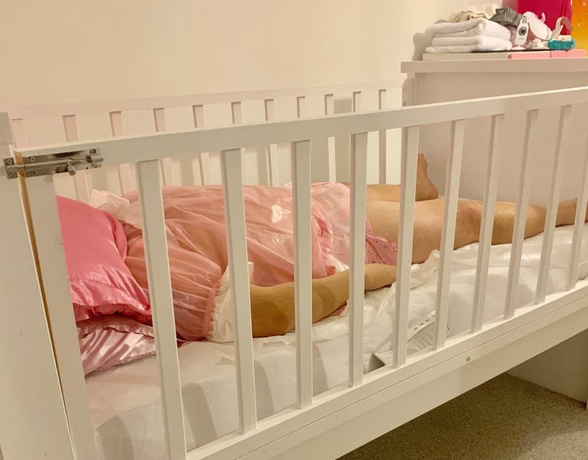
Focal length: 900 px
<question>Distance of the folded white towel seen at (470,29) from the lens, in cm?</question>
<answer>Its depth is about 381 centimeters.</answer>
<question>Determine the length of the folded white towel seen at (470,29). In cm, please.</question>
<answer>35 centimeters, roughly.</answer>
